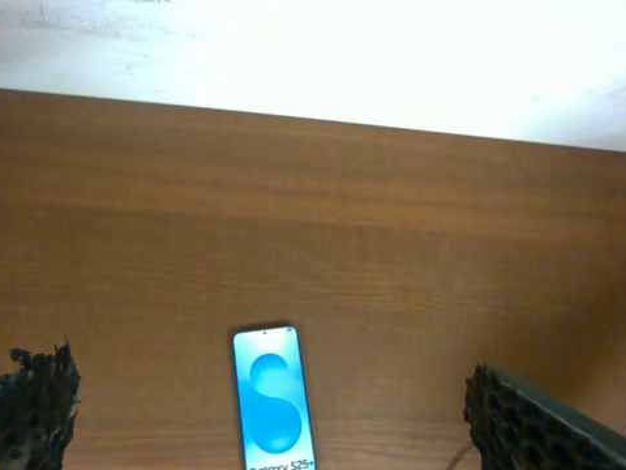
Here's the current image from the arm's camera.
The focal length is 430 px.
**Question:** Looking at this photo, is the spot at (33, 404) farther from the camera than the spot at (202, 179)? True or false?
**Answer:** False

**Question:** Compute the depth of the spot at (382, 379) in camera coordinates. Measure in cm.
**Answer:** 49.5 cm

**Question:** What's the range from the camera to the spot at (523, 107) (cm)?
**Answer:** 56.0 cm

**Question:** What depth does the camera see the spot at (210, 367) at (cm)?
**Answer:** 45.8 cm

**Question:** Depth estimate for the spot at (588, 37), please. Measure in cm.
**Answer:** 44.6 cm

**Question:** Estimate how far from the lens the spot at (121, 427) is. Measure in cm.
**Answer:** 42.3 cm

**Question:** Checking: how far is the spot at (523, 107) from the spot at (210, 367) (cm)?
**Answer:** 50.0 cm

